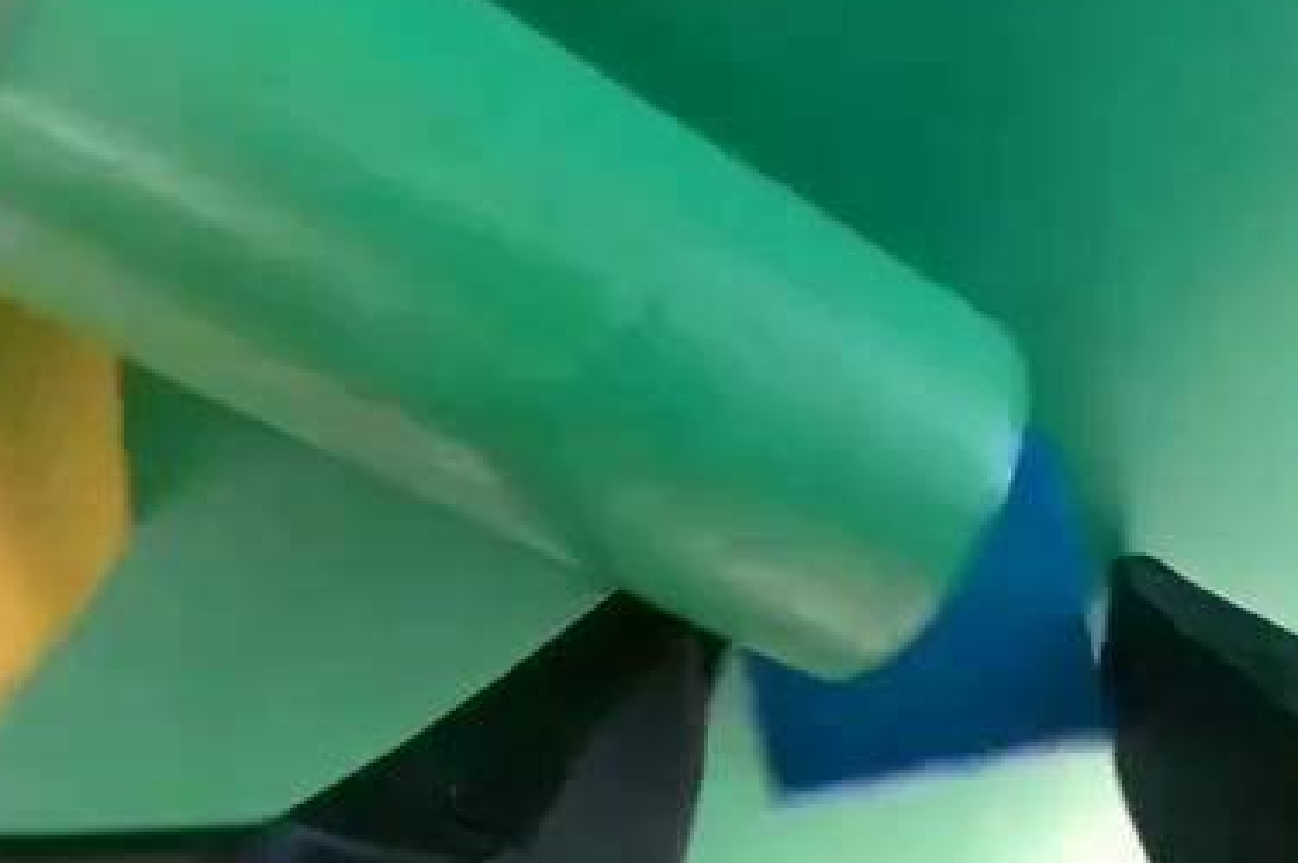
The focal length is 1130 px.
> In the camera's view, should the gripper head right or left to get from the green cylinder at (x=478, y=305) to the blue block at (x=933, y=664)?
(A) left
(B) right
B
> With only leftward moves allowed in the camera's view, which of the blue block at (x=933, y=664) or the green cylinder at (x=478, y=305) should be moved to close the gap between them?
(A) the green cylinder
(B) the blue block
B
